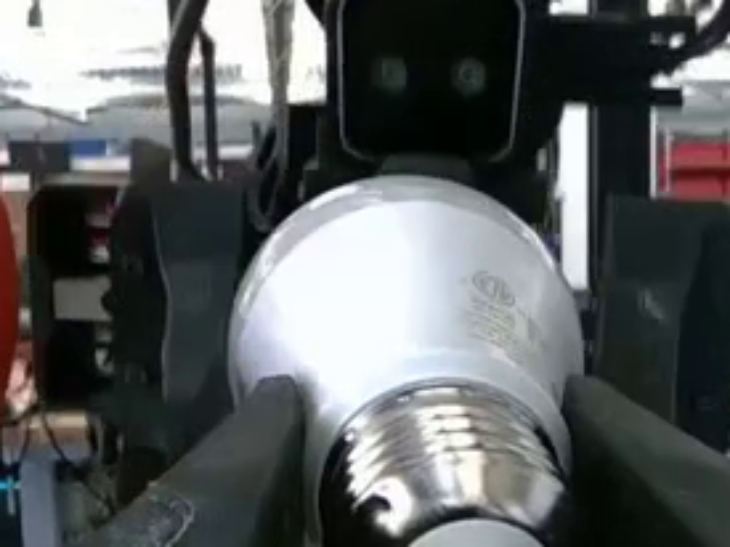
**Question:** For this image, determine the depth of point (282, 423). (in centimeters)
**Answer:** Close to 9.0 cm.

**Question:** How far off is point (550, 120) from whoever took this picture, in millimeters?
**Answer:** I'd say 206 mm.

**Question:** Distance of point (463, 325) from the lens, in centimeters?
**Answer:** 10.3 cm or so.

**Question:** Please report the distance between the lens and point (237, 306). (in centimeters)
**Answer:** 12.6 cm.

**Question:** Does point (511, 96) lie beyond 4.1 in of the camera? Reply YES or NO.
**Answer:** YES

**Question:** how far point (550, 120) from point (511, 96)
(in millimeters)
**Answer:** Close to 13 mm.

